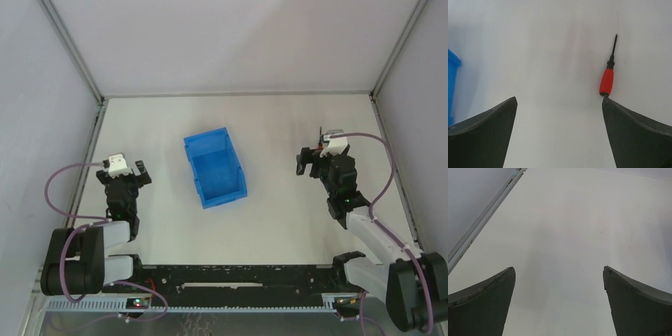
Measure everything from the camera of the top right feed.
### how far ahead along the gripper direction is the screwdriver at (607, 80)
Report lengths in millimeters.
107 mm

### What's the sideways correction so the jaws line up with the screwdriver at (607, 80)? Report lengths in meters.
right 0.091 m

